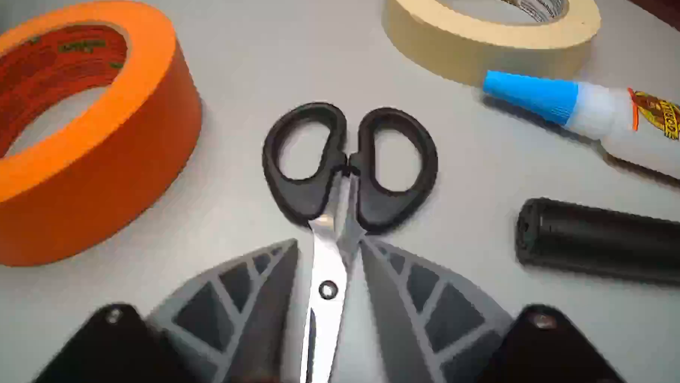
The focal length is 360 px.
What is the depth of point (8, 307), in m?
0.106
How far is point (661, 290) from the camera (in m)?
0.104
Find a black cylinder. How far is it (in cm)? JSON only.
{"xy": [558, 235], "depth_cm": 10.2}
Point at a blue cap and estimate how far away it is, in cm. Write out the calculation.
Pixel: (551, 98)
Edge pixels: (483, 89), (575, 104)
Size in the image = √((575 − 483)² + (104 − 89)²) = 93 px
Actual size ≈ 3.7 cm
Depth = focal length × actual size / size in the image = 360 × 3.7 / 93 = 14.3 cm
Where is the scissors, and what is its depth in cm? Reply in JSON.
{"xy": [308, 201], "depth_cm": 12.3}
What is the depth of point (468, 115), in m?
0.158
